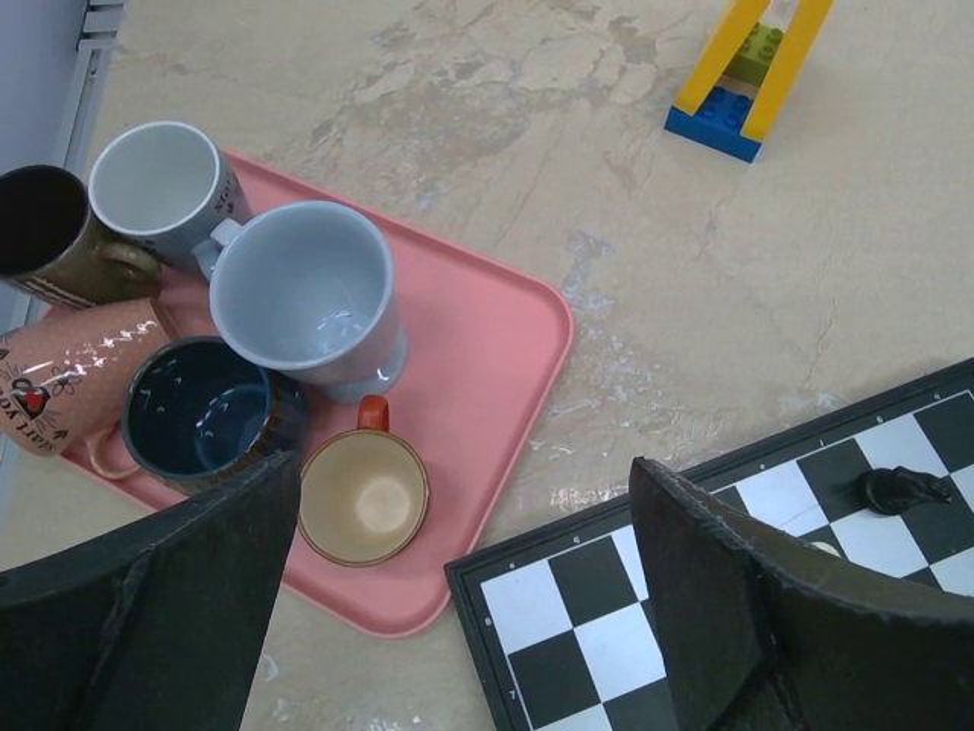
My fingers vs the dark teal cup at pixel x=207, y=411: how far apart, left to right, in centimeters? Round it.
It comes to 16 cm to the left.
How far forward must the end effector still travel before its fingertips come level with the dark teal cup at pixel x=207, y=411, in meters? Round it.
The dark teal cup at pixel x=207, y=411 is 0.13 m ahead.
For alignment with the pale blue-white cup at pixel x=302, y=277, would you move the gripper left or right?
Left.
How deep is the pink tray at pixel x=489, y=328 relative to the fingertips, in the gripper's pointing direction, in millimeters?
Something like 181 mm.
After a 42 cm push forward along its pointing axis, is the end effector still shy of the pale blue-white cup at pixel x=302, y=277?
nope
